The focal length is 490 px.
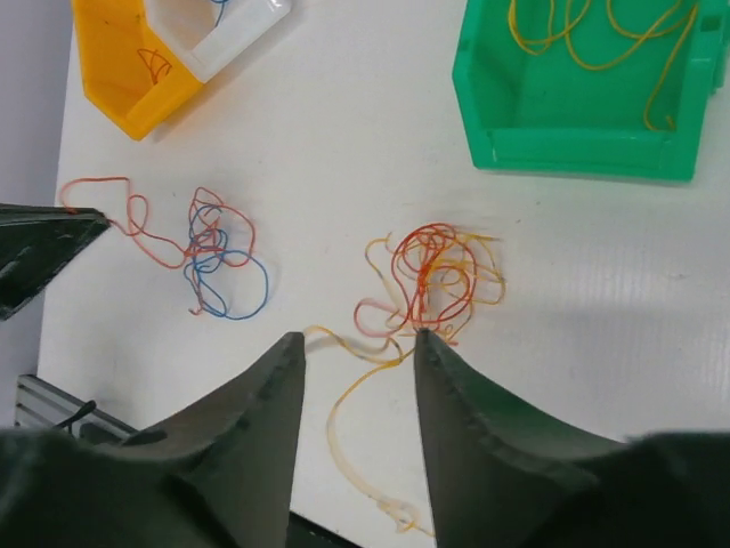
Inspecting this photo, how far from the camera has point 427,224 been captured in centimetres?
36.7

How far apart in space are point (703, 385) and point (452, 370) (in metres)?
0.233

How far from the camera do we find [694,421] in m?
0.266

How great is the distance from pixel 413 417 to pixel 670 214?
0.703 ft

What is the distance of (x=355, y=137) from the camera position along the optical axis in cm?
40.9

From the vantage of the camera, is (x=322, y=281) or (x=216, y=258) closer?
(x=322, y=281)

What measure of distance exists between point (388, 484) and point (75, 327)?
0.517m

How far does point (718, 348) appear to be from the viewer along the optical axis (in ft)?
0.859

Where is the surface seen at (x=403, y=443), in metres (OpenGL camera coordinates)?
(0.028, -0.127, -0.369)

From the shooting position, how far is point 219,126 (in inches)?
20.15

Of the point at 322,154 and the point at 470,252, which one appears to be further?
the point at 322,154

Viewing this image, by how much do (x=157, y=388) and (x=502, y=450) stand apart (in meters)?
0.563

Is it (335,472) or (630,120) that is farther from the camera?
(335,472)

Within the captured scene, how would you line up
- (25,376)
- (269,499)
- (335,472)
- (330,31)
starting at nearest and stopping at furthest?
1. (269,499)
2. (335,472)
3. (330,31)
4. (25,376)

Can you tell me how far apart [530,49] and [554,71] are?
0.021 meters

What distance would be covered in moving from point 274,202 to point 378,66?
151mm

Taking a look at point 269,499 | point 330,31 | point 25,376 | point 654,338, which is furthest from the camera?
point 25,376

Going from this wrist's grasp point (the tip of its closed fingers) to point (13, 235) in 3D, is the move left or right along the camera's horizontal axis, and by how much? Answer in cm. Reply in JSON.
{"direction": "left", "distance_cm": 21.6}

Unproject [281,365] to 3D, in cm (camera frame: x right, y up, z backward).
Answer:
(-1.8, -2.0, -10.8)

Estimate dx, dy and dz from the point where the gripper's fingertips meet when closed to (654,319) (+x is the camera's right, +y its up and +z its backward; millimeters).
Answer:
(167, -7, -131)

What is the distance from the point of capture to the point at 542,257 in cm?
31.8

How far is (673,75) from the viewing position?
27.8 cm

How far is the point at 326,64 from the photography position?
43.2 cm

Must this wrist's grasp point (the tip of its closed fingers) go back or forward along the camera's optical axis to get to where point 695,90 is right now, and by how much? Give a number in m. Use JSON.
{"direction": "forward", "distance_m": 0.067}

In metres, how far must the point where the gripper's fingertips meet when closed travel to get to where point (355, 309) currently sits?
0.251

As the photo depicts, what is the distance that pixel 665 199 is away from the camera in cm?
28.0

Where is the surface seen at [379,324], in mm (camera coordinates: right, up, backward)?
(11, -40, -387)
